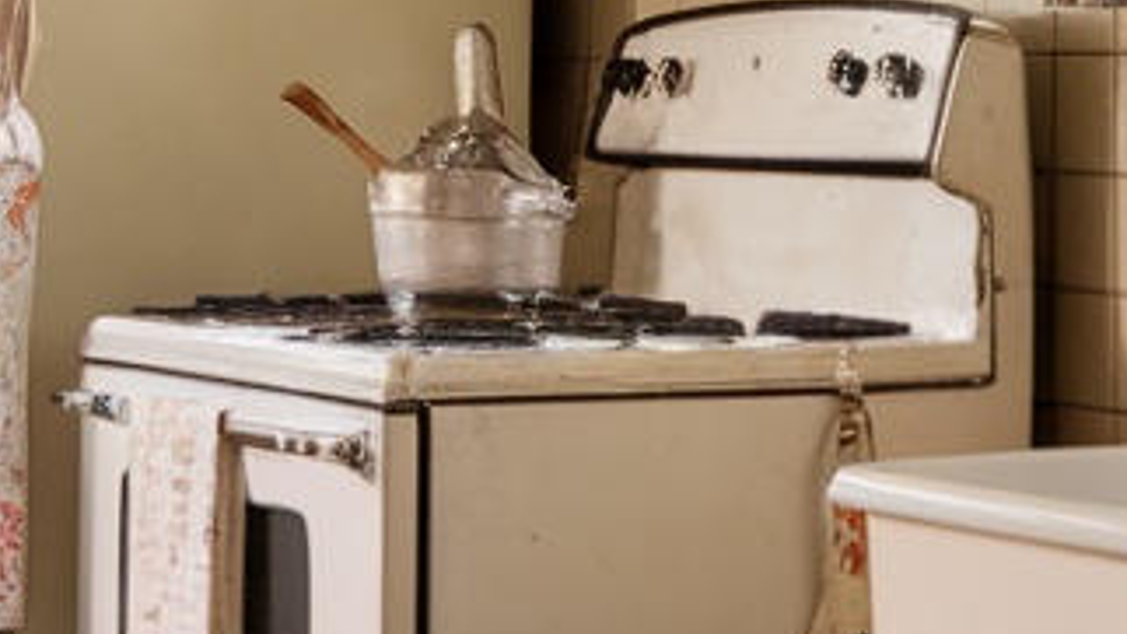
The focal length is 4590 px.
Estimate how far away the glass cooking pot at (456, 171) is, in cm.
433.2
